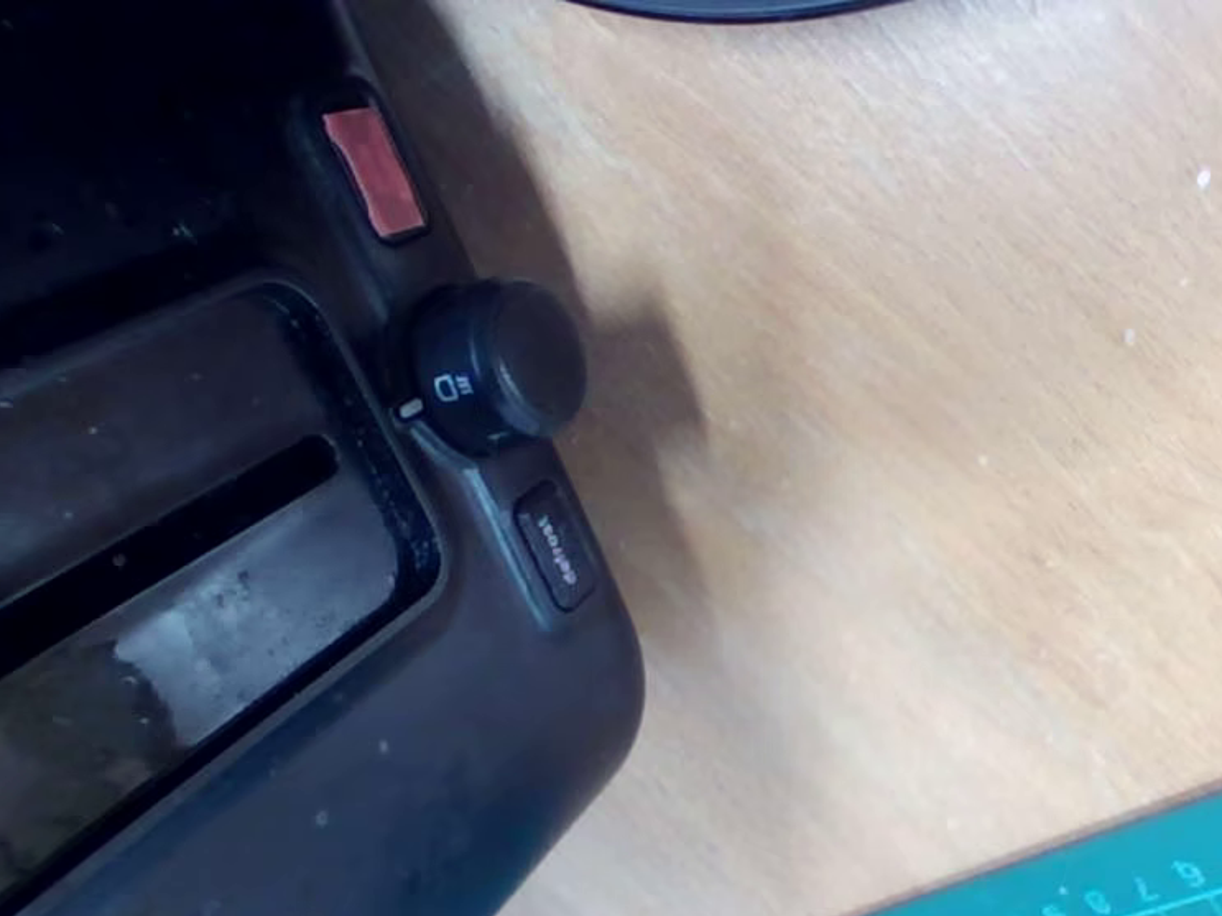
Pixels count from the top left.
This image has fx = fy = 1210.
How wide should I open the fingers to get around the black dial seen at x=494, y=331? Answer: 1.7 inches
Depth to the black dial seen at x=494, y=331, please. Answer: 11.6 inches
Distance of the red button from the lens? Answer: 11.9 inches
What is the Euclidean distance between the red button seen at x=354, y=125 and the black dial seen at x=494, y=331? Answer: 2.5 inches
